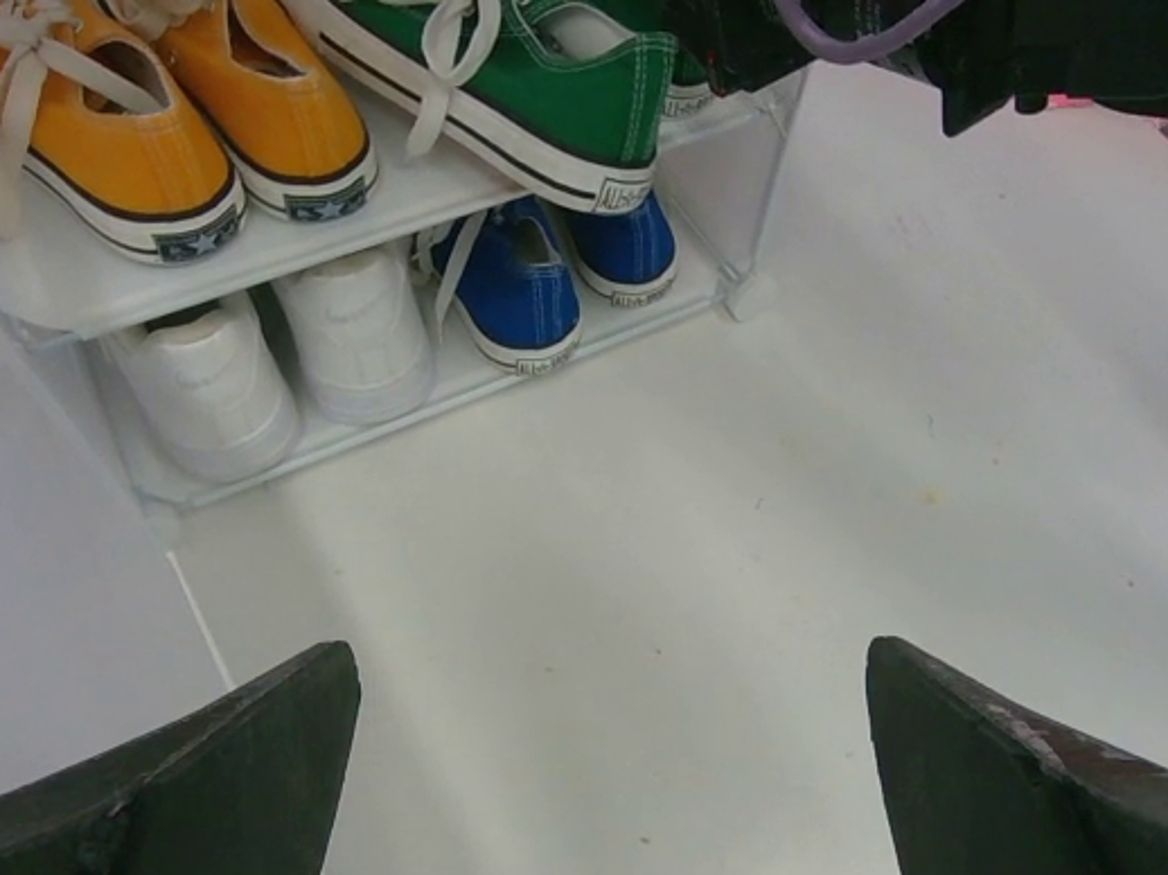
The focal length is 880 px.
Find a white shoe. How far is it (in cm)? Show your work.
Position in the image: (208, 384)
Edge pixels: (146, 419), (273, 365)
Span in the image = sqrt((273 - 146)^2 + (419 - 365)^2) = 138 px
Real span: about 7.3 cm
Depth = focal length * real span / span in the image = 880 * 7.3 / 138 = 46.6 cm
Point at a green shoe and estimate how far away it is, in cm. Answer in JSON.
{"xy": [553, 95], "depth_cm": 38.9}
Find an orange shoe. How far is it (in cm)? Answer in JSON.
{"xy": [294, 134], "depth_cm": 38.5}
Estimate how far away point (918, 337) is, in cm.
61.6
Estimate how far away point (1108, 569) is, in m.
0.552
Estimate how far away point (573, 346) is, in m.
0.552
